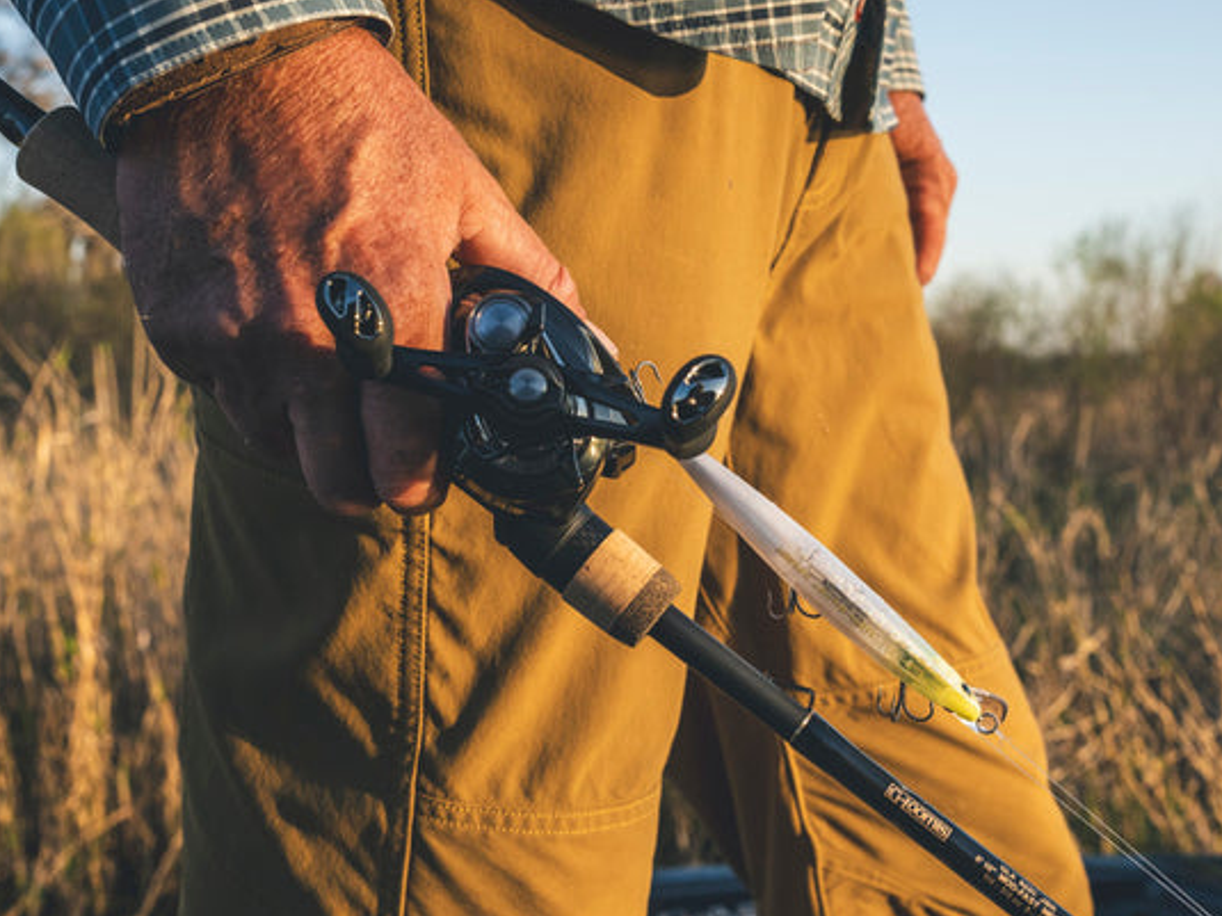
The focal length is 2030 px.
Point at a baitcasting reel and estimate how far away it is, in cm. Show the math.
Pixel: (526, 389)
Opposite edges: (323, 318), (702, 451)
Size in the image = sqrt((702 - 323)^2 + (451 - 318)^2) = 402 px
Actual size ≈ 10.6 cm
Depth = focal length * actual size / size in the image = 2030 * 10.6 / 402 = 53.5 cm
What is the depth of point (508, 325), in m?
0.53
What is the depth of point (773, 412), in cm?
73.1
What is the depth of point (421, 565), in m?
0.60
